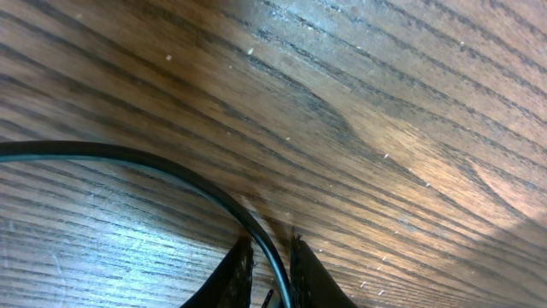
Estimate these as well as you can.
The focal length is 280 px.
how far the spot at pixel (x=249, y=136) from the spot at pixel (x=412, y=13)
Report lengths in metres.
0.055 m

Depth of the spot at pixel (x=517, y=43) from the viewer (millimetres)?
84 mm

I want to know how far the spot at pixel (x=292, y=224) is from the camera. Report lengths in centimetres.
9.6 cm

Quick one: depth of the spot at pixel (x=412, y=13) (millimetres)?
74 mm

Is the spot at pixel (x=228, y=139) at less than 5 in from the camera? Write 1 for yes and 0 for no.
1

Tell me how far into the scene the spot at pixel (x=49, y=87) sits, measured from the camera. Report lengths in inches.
2.5 in

